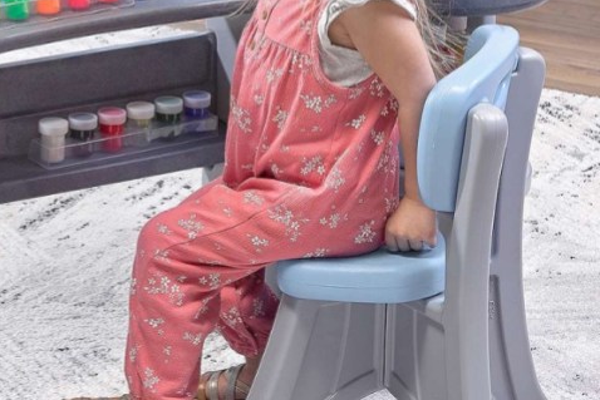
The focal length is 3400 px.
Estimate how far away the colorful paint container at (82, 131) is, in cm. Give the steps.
Edges: (81, 111), (86, 155)
Actual size: about 5.3 cm
Apparent size = sqrt((86 - 81)^2 + (155 - 111)^2) = 44 px
Depth = focal length * actual size / apparent size = 3400 * 5.3 / 44 = 409.5 cm
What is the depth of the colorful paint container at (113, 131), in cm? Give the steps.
Edges: (110, 106), (116, 150)
Actual size: about 5.3 cm
Apparent size = sqrt((116 - 110)^2 + (150 - 106)^2) = 44 px
Depth = focal length * actual size / apparent size = 3400 * 5.3 / 44 = 409.5 cm
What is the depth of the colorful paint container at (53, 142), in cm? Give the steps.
Edges: (52, 116), (52, 163)
Actual size: about 5.6 cm
Apparent size = 163 - 116 = 47 px
Depth = focal length * actual size / apparent size = 3400 * 5.6 / 47 = 405.1 cm
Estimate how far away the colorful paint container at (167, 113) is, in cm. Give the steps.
Edges: (168, 95), (168, 136)
Actual size: about 5.0 cm
Apparent size = 136 - 95 = 41 px
Depth = focal length * actual size / apparent size = 3400 * 5.0 / 41 = 414.6 cm
